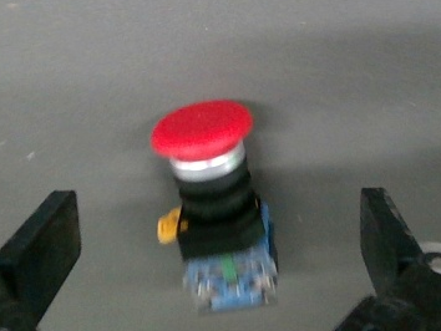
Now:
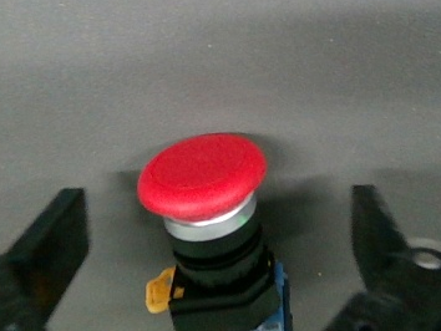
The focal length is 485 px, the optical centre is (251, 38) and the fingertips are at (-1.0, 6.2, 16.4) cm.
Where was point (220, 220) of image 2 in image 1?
[215, 164]
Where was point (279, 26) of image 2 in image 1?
[262, 13]
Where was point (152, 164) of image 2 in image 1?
[161, 122]
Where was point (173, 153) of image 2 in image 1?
[178, 113]
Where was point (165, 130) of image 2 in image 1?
[170, 100]
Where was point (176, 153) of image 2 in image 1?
[180, 113]
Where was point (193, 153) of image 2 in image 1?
[194, 113]
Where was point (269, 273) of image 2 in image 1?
[256, 209]
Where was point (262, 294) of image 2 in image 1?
[250, 226]
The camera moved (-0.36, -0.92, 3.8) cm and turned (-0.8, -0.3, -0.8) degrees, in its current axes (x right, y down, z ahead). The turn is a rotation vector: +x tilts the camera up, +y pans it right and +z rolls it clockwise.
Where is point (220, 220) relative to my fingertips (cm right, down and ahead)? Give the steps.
In image 1: (215, 164)
Lens distortion: small
With the camera's turn undone = (215, 164) rotated by (0.8, 0.3, 0.8) degrees = (216, 156)
Shift in y = 156 - 220 = -64 px
Pixels from centre = 156 - 38 = 118 px
Depth = (focal length * move down - pixels from centre * move ahead) / shift = (485 * (-0.92) - 118 * 3.8) / (-64) = (-446.2 - 448.4) / (-64) = -894.6 / (-64) = 14.0 cm
Right of the camera = (x - centre x) * depth / focal length = (220 - 251) * 14.0 / 485 = -0.9 cm
Down from the camera = (y - centre y) * depth / focal length = (220 - 38) * 14.0 / 485 = 5.3 cm
Offset = (right, down, depth) - fingertips = (-0.9, 5.3, 14.0) - (-1.0, 6.2, 16.4) = (0.1, -0.9, -2.4) cm
Would the fingertips close on that exact spot? maybe
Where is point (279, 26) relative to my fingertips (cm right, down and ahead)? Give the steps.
In image 1: (262, 13)
Lens distortion: small
With the camera's turn undone = (262, 13) rotated by (0.8, 0.3, 0.8) degrees = (265, 6)
Shift in y = 6 - 26 = -20 px
Pixels from centre = 6 - 38 = -32 px
Depth = (focal length * move down - pixels from centre * move ahead) / shift = (485 * (-0.92) - (-32) * 3.8) / (-20) = (-446.2 - (-121.6)) / (-20) = -324.6 / (-20) = 16.2 cm
Right of the camera = (x - centre x) * depth / focal length = (279 - 251) * 16.2 / 485 = 0.9 cm
Down from the camera = (y - centre y) * depth / focal length = (26 - 38) * 16.2 / 485 = -0.4 cm
Offset = (right, down, depth) - fingertips = (0.9, -0.4, 16.2) - (-1.0, 6.2, 16.4) = (1.9, -6.6, -0.2) cm
Would the fingertips close on that exact spot? no
